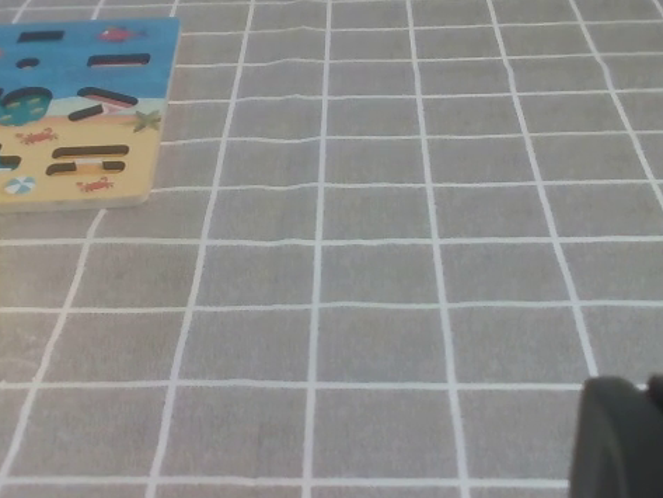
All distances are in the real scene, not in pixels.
Straight-line distance, point [48, 32] to point [240, 392]: 304 mm.
Straight-line distance, point [443, 244] to point [86, 222]: 151 mm.
Straight-line distance, point [39, 111] to point [450, 302]: 240 mm.
Between point [39, 111] and point [576, 216], the object deeper in the scene is point [39, 111].
In camera coordinates, point [86, 222] has a depth of 361 mm.
Looking through the camera, point [450, 302] is about 312 mm away.
